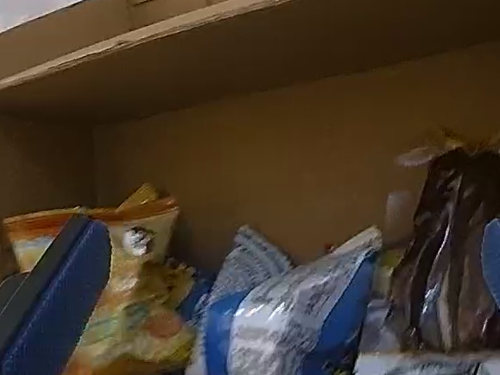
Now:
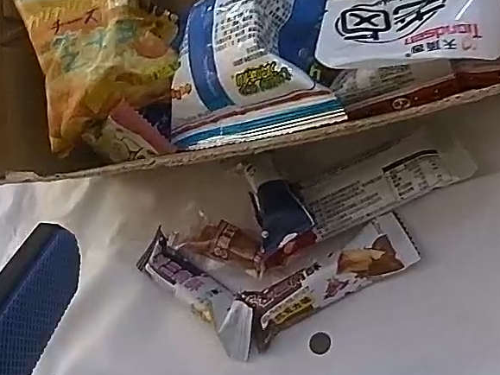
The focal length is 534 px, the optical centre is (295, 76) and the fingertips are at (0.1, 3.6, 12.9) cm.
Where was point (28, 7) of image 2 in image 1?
[27, 255]
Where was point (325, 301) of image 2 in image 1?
out of view
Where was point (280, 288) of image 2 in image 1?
out of view
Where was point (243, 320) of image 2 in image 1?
out of view
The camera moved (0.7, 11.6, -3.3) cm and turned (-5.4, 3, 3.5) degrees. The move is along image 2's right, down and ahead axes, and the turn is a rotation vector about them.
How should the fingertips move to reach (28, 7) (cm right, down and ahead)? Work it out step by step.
Match in image 1: (27, 255)
Lens distortion: too large to triangulate
Depth by eye ≈ 26.5 cm
Right of the camera ≈ -14.7 cm
Down from the camera ≈ -3.8 cm
Offset = (right, down, depth) - fingertips = (-14.7, -3.8, 26.5) - (0.1, 3.6, 12.9) = (-14.8, -7.4, 13.6) cm
Between the fingers? no
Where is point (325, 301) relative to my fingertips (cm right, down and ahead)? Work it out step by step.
Match in image 1: out of view, so can't triangulate
Depth by eye ≈ 22.8 cm
Right of the camera ≈ 1.4 cm
Down from the camera ≈ 10.3 cm
Offset = (right, down, depth) - fingertips = (1.4, 10.3, 22.8) - (0.1, 3.6, 12.9) = (1.3, 6.7, 9.9) cm
Between the fingers? no
